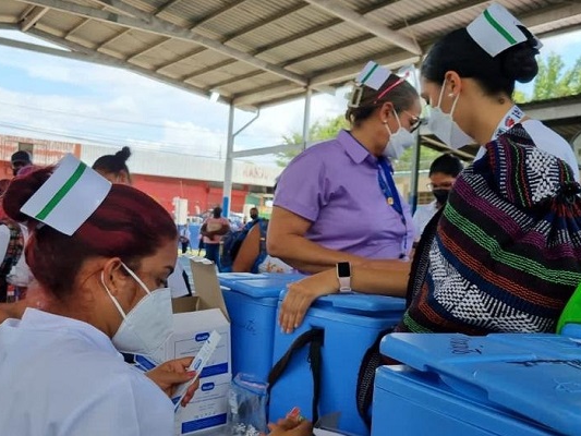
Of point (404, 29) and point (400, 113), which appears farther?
point (404, 29)

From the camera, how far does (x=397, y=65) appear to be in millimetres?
7976

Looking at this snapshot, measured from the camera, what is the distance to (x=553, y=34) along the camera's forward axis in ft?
20.7

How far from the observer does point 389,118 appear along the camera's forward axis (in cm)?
172

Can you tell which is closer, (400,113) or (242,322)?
(242,322)

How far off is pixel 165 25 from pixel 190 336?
8.10 m

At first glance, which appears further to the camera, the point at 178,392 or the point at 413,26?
the point at 413,26

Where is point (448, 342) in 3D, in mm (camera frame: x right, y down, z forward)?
(169, 134, 623)

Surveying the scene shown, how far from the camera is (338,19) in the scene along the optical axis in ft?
25.0

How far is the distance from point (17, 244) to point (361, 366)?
2731mm

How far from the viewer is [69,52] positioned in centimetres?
1026

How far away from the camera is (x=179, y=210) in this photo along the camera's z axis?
16.4 meters

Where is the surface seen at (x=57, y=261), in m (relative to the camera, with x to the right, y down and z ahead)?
(-0.36, 0.07, 0.89)

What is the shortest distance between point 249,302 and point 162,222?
425 mm

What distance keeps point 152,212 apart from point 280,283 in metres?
0.47

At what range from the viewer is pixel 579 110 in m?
5.66

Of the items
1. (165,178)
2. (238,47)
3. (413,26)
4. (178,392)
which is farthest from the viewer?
(165,178)

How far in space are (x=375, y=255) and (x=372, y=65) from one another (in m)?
0.57

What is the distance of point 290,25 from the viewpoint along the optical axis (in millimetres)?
8204

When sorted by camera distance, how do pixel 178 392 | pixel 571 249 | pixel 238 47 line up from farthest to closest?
pixel 238 47, pixel 178 392, pixel 571 249

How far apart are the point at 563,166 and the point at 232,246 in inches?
77.7

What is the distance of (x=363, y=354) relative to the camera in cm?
100

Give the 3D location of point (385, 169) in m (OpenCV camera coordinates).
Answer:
(0.29, -0.15, 1.76)
